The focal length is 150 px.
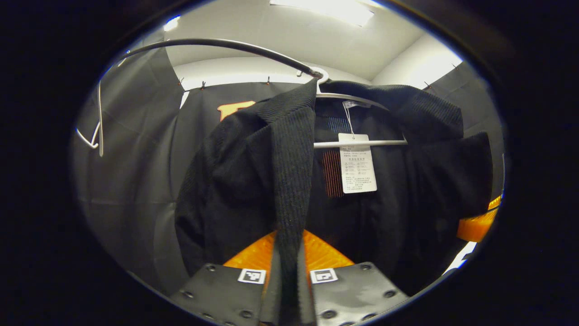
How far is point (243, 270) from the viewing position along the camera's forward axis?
0.06 m

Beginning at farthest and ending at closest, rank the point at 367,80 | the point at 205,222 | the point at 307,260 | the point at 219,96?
the point at 367,80 → the point at 219,96 → the point at 205,222 → the point at 307,260

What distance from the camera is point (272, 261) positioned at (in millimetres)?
77

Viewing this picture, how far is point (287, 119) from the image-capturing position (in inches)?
5.88

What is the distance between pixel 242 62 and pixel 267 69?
1.063 feet

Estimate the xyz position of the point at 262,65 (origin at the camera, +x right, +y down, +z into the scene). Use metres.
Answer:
(-0.274, -1.183, 1.168)

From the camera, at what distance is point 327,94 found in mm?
190

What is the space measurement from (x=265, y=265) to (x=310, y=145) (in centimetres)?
12.1

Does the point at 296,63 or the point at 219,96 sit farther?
the point at 219,96

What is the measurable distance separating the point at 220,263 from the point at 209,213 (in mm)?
90

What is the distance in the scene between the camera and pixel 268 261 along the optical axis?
0.08 m

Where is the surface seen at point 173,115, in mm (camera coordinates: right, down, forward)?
(-821, -398, 725)

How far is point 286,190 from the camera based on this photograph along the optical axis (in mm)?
117

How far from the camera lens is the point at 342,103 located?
0.19 m

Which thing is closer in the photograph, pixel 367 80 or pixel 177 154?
pixel 177 154

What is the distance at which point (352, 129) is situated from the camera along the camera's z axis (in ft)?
0.60

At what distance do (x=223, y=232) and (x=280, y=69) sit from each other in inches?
62.83

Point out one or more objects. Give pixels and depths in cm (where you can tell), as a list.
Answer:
- empty white hanger (97, 135)
- dark curved rail (217, 44)
- white tag (357, 165): 16.8 cm
- black knit jacket (235, 181): 17.9 cm
